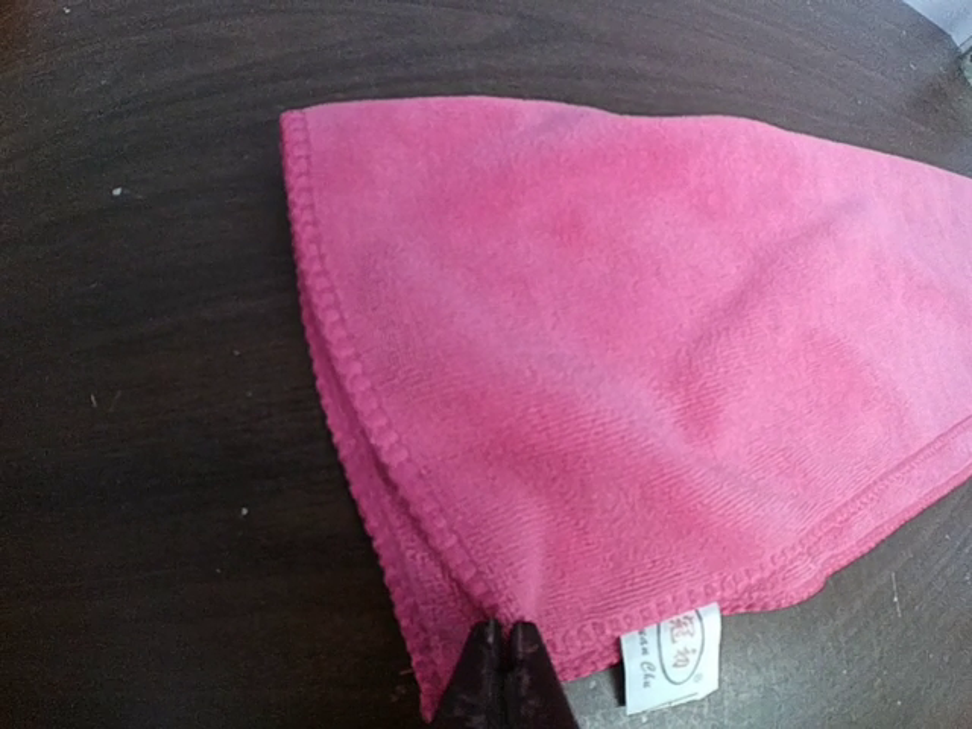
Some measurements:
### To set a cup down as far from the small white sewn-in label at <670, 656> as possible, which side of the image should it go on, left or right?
Left

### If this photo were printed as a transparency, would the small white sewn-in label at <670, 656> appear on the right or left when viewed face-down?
Left

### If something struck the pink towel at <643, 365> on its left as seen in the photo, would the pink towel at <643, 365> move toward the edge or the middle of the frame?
The edge

